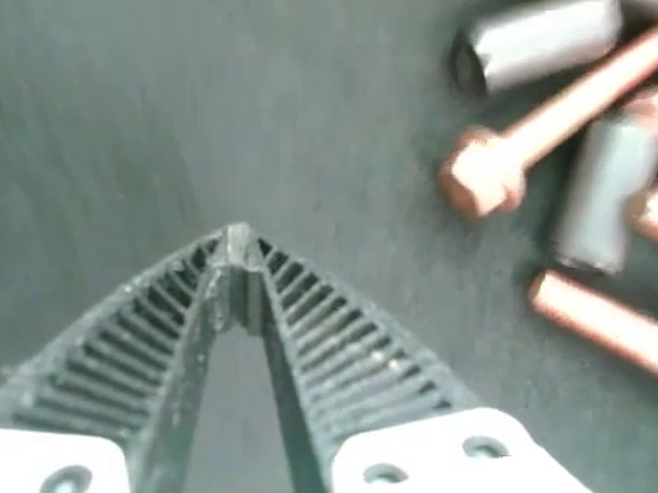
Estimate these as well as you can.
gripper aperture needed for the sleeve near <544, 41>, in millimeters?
18 millimeters

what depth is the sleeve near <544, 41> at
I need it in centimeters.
15.6 centimeters

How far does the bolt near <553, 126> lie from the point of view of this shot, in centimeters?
15.4 centimeters

